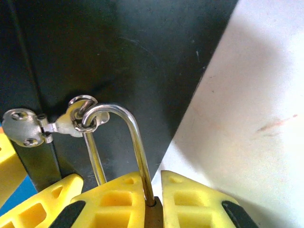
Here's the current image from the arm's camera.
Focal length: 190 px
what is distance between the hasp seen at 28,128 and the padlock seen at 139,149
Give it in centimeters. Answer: Roughly 4.8 centimeters
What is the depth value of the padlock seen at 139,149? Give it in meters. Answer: Roughly 0.080 meters
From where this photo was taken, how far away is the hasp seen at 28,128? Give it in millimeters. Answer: Roughly 78 millimeters
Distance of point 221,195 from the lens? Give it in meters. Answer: Roughly 0.068 meters
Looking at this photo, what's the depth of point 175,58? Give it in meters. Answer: Roughly 0.079 meters
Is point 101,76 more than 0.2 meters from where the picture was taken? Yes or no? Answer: No
